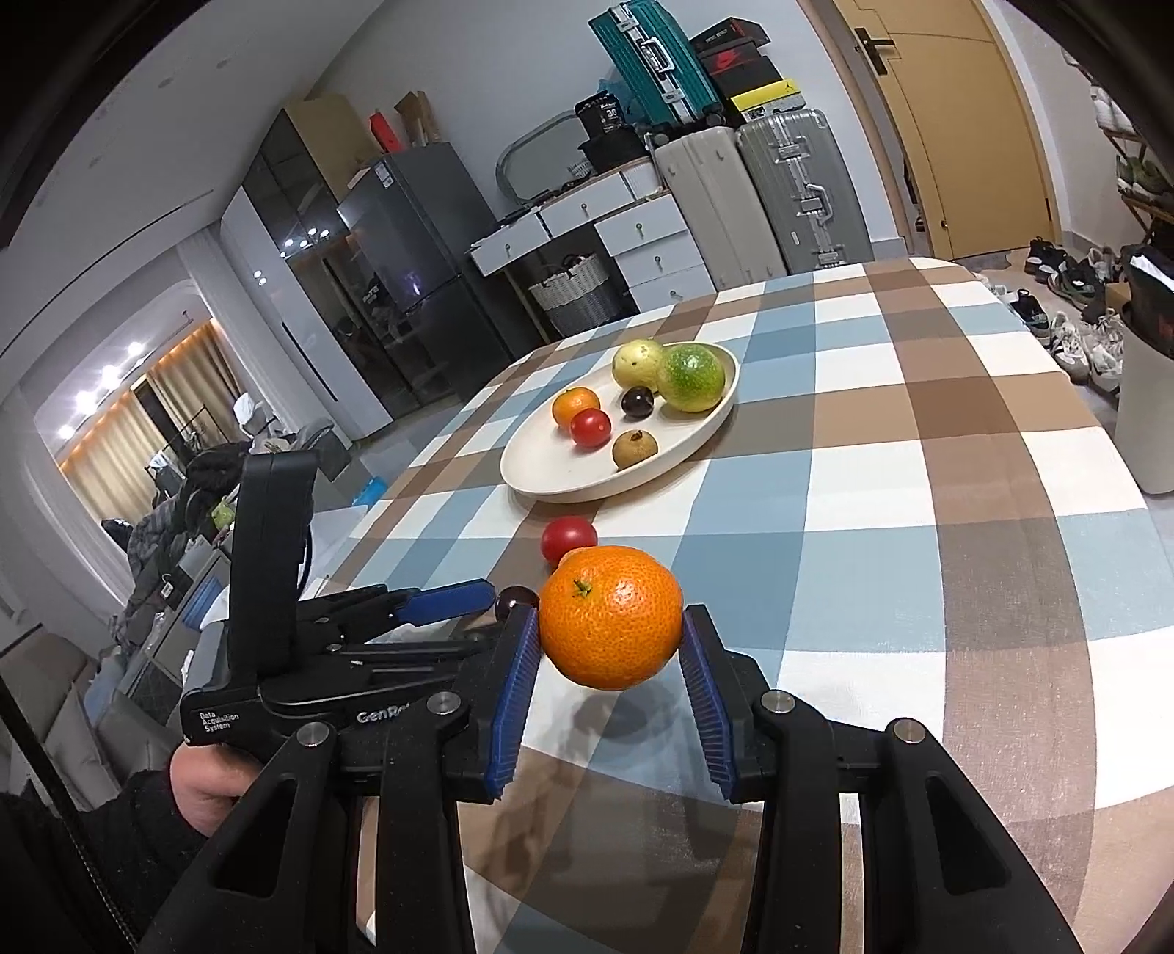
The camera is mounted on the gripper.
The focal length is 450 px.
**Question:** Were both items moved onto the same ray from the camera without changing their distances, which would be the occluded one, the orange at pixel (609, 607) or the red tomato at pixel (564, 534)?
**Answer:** the red tomato

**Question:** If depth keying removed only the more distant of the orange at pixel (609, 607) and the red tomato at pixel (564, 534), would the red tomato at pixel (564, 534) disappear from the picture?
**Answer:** yes

